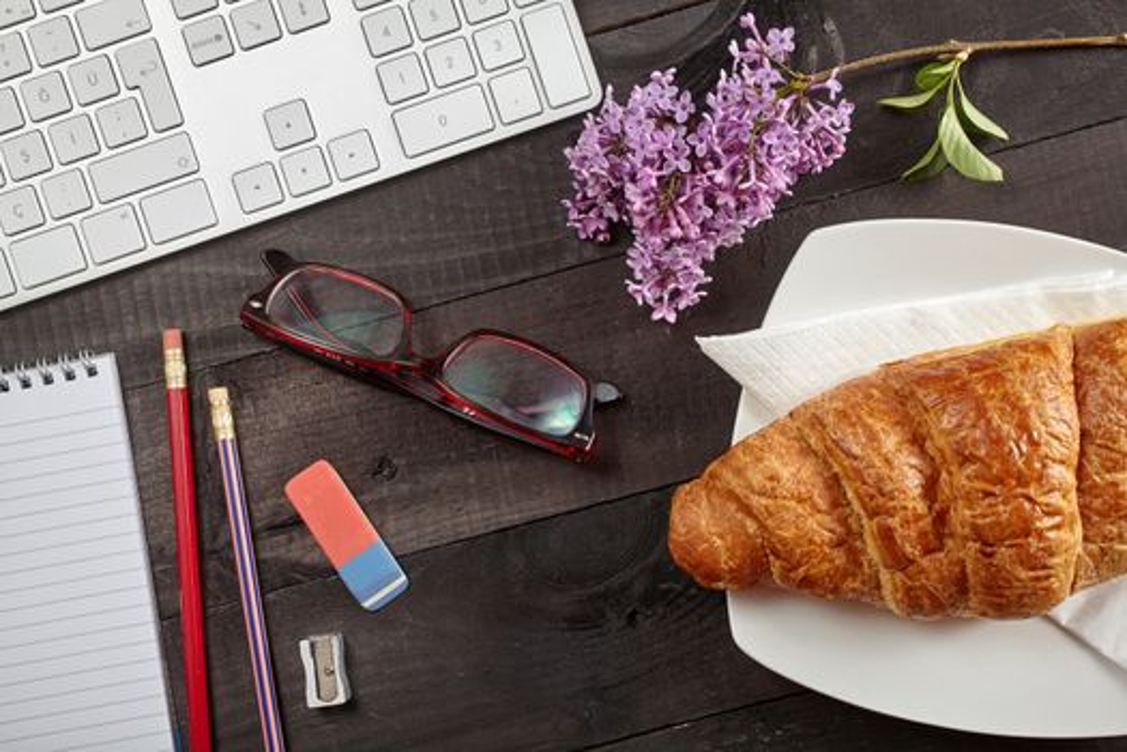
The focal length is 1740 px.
Input: what's the real distance the surface at column 74, row 587 to the eyeglasses seen at column 441, row 381
Reply in plain English.
Output: Roughly 15.7 cm in a straight line.
Input: If you measured straight from the metal pencil sharpener seen at column 325, row 671 to the surface at column 1055, row 140 with a ruler, what would you get? Reply in plain English.
Output: About 33.4 cm apart.
Input: Range to the eyeglasses? Reply in plain English.
Output: Somewhere near 64.3 cm.
Input: how far is it the eyeglass lens seen at column 338, row 312 to the pink and blue eraser seen at column 346, row 536
Reply in plain English.
Output: About 8.3 cm, straight-line.
Input: Range to the eyeglass lens seen at column 338, row 312? Reply in plain English.
Output: Close to 64.6 cm.
Input: What's the camera depth reading for the pink and blue eraser? Reply in plain English.
Output: I'd say 64.8 cm.
Input: How far back from the lens is the metal pencil sharpener? Reply in plain English.
Output: The camera is 64.7 cm from the metal pencil sharpener.
Input: I'd like to know the distance between the surface at column 688, row 594 and the surface at column 567, row 222. Reply in plain English.
Output: Somewhere around 14.5 cm.
